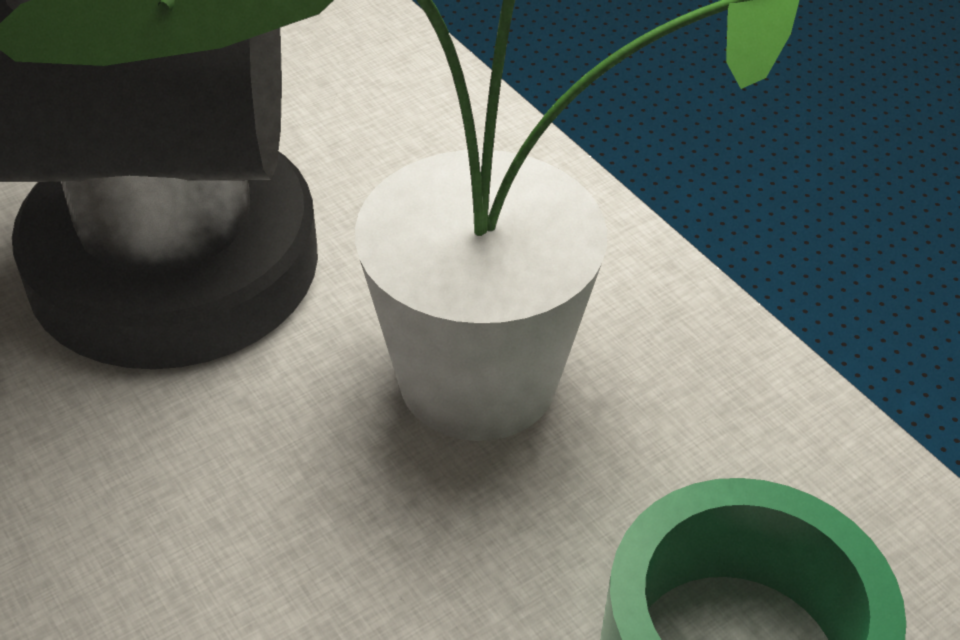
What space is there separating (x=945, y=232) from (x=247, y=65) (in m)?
1.409

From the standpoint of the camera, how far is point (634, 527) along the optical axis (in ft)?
1.542

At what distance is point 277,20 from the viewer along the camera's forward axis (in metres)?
0.298

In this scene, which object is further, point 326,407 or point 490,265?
point 326,407

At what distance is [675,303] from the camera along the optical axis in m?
0.612

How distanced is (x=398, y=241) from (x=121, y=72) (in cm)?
11.9

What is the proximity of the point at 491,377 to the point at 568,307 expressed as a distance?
0.142 ft

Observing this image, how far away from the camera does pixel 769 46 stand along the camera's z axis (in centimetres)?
47.9

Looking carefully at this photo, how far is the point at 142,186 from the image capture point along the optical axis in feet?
1.761

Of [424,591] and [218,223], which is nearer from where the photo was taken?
[424,591]

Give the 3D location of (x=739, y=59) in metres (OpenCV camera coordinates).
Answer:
(0.092, -0.093, 0.473)

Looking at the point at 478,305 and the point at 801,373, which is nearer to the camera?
the point at 478,305

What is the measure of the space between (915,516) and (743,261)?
3.819 feet

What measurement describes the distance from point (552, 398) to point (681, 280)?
100mm

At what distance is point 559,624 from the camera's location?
497 mm

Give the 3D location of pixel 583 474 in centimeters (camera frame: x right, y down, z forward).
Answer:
(4.2, 6.3, 54.5)

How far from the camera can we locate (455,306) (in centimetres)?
48.7

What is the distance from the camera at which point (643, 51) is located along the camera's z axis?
1980 mm

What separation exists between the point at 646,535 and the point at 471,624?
0.257ft

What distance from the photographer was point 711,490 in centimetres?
48.2

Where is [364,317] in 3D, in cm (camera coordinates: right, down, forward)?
(-5.3, -0.1, 60.4)
